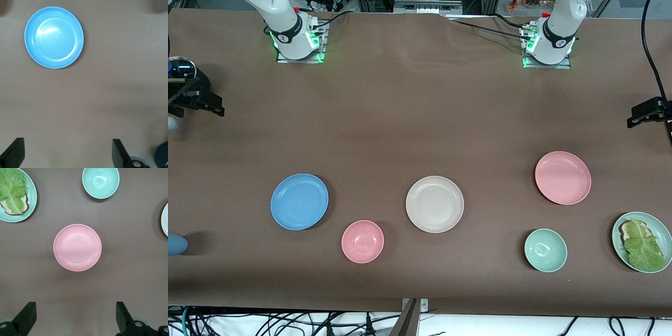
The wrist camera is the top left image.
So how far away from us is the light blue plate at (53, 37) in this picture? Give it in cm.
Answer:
About 51.2 centimetres from the camera.
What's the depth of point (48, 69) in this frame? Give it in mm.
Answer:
It's roughly 543 millimetres from the lens.
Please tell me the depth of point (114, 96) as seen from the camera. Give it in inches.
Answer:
The depth is 22.5 inches.
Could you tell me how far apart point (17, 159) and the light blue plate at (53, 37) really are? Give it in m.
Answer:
Estimated: 0.447 metres.
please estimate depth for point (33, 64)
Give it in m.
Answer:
0.538 metres, roughly.
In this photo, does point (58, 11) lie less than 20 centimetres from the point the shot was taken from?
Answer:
No.
